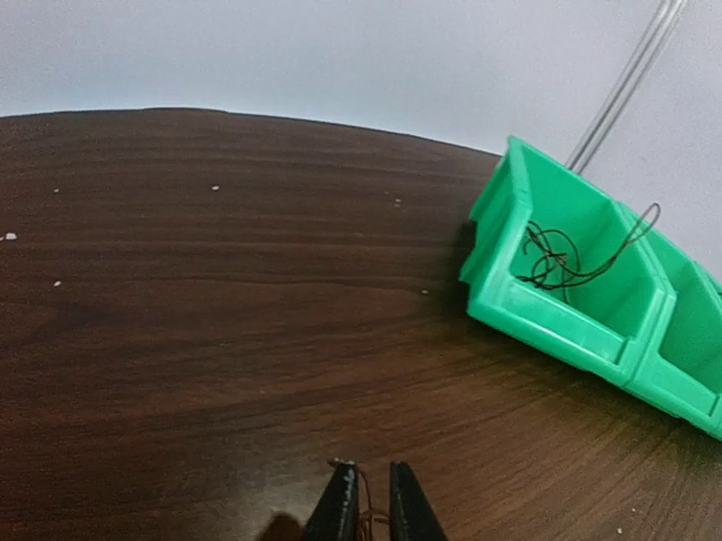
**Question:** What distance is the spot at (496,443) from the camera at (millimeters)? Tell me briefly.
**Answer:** The estimated depth of the spot at (496,443) from the camera is 172 millimeters.

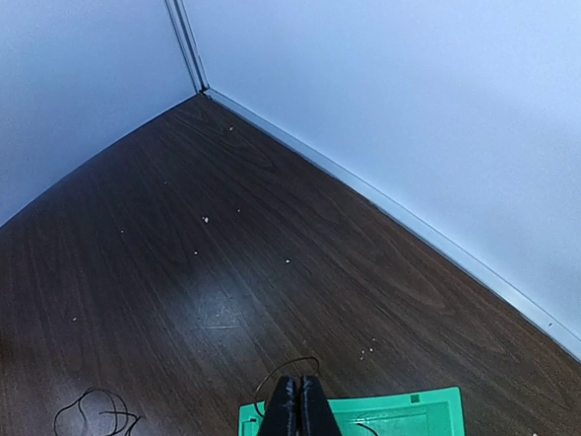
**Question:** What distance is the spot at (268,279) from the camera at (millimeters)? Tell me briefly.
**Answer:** The estimated depth of the spot at (268,279) from the camera is 383 millimeters.

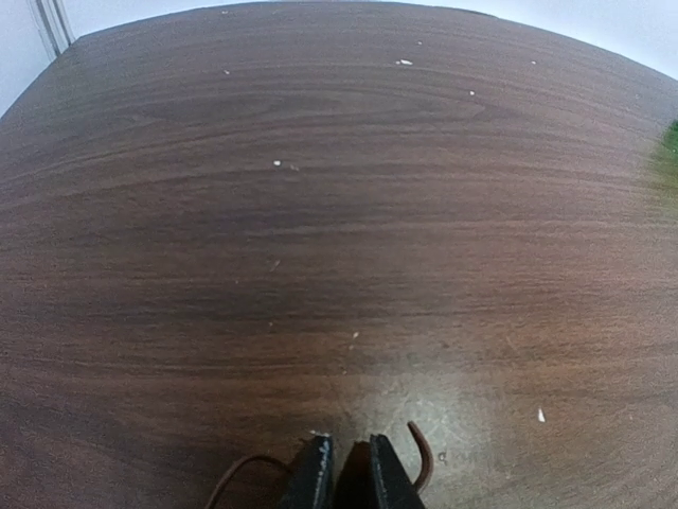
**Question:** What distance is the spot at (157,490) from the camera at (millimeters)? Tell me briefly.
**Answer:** The estimated depth of the spot at (157,490) from the camera is 84 millimeters.

